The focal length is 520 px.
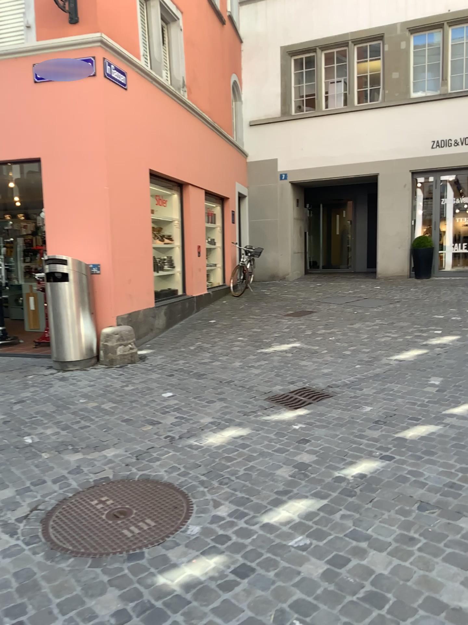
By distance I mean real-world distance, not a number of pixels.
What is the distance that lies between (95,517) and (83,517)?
0.20 ft

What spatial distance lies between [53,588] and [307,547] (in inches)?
41.8

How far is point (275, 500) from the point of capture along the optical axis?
105 inches

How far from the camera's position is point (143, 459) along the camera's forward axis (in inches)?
131

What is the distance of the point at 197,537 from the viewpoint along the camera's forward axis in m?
2.40

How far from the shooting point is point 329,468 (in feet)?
9.89

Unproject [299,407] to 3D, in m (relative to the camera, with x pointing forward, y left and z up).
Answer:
(4.14, -0.52, -0.77)

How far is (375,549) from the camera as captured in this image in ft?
7.27

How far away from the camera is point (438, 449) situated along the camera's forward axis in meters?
3.20

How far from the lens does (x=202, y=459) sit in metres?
3.26

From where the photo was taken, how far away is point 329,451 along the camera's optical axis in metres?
3.25

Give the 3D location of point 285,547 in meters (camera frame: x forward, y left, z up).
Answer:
(2.27, -0.22, -1.03)

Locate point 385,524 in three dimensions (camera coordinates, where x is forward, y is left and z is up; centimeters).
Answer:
(240, -69, -99)

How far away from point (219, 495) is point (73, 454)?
119 centimetres

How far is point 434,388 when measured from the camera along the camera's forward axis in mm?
4344
